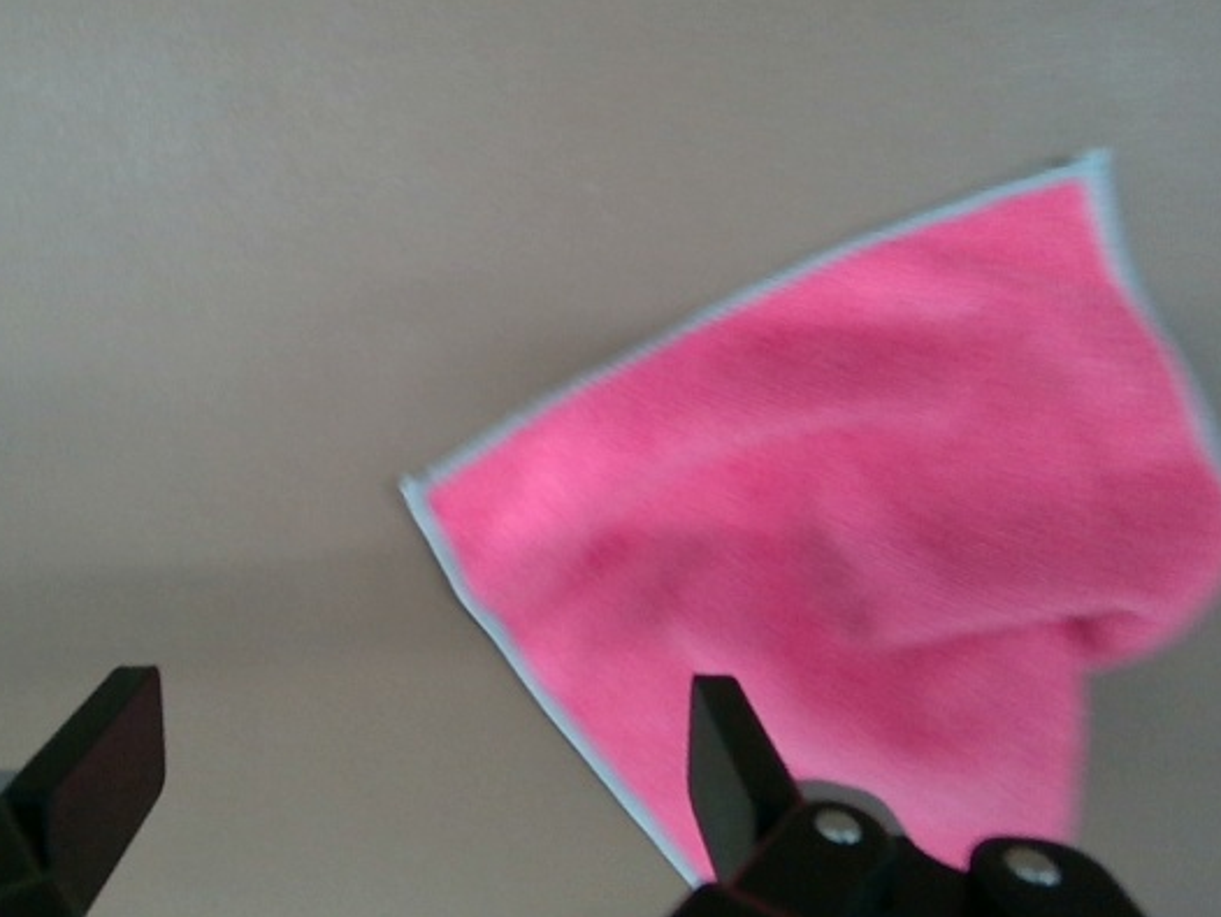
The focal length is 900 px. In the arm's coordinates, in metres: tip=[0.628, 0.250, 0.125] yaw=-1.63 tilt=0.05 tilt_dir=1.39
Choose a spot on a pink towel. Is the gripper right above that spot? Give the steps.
Pink towel: at (901, 491)
Spot straight below the gripper: (474, 509)
Error right in the picture ≈ 0.134 m
Error up in the picture ≈ 0.006 m
Picture right, in the arm's axes = (cos(yaw), sin(yaw)) = (cos(-1.63), sin(-1.63)) = (-0.059, -0.998)
Picture up, in the arm's axes = (-sin(yaw), cos(yaw)) = (0.998, -0.059)
Move = error right * picture right + error up * picture up = 0.134 * (-0.059, -0.998) + 0.006 * (0.998, -0.059) = (-0.002, -0.134) m
Goal = tip + move = (0.628, 0.250) + (-0.002, -0.134) = (0.626, 0.116) m
Distance to move = sqrt((-0.002)^2 + (-0.134)^2) = 0.134 m
Lined up (within 0.02 m)? 0.134 >= 0.02, so no
